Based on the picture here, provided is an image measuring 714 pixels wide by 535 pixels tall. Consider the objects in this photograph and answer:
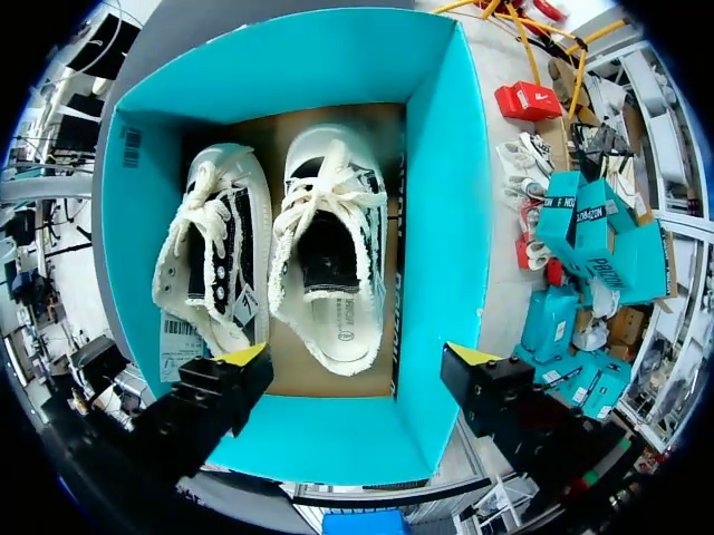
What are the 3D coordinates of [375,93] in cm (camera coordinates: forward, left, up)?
(18.9, -1.6, 17.3)

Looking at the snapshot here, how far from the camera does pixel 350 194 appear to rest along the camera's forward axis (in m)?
0.173

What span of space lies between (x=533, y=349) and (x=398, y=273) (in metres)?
1.319

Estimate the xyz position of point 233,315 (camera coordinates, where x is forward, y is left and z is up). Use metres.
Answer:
(0.197, 0.119, -0.048)

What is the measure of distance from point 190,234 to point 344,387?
279 millimetres

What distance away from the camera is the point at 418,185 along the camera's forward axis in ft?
0.628

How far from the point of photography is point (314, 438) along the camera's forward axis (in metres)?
0.232

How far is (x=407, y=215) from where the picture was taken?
0.230m

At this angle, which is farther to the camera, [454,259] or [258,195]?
[258,195]

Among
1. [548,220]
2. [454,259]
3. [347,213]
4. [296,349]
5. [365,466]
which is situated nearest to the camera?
[454,259]

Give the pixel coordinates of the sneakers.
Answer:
(328, 262)

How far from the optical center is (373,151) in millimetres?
237

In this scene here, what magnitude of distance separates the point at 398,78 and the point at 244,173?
169 mm

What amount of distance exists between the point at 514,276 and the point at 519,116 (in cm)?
88.0

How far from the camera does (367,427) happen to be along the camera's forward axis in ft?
0.825

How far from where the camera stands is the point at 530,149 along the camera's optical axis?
87.5 cm

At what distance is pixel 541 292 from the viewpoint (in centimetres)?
102.6

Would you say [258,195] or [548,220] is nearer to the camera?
[258,195]
